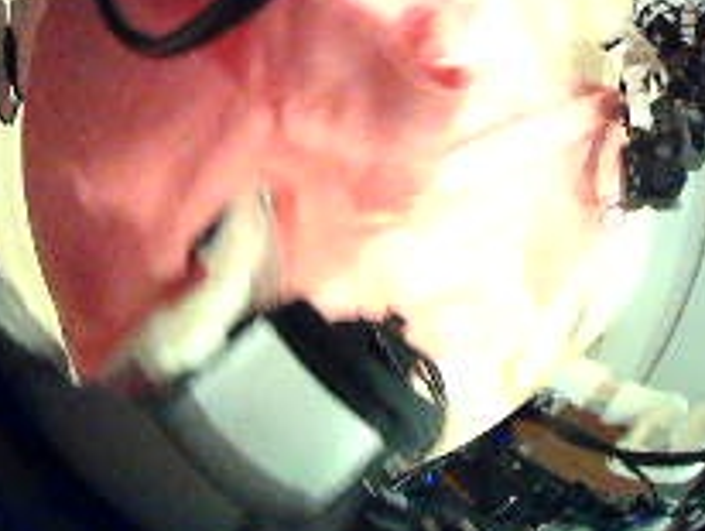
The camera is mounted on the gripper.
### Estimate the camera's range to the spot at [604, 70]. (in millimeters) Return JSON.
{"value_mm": 154}

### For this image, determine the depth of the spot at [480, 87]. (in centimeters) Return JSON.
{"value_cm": 13.8}

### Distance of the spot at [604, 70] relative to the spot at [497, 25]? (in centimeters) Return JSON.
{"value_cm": 20.8}

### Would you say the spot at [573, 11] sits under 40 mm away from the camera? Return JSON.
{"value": false}

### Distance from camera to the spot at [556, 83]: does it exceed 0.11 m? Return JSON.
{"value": true}

